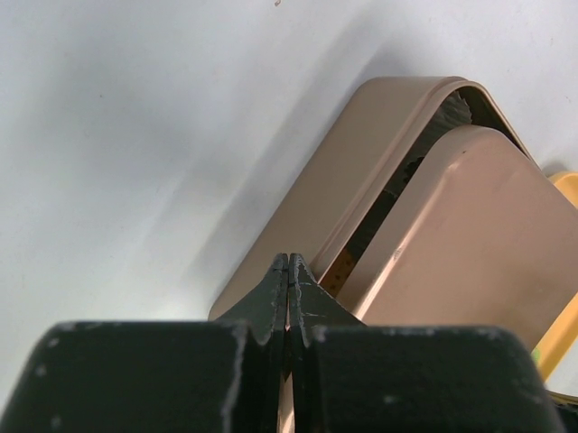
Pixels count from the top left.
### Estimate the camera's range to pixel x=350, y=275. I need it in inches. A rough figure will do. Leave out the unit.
6

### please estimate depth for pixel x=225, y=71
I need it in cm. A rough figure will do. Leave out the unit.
16

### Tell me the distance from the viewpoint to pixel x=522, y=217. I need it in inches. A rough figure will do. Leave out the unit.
7

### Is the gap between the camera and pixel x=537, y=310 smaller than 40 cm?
yes

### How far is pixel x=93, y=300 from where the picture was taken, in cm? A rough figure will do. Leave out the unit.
17

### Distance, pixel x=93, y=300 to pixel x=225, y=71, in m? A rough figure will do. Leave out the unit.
0.12

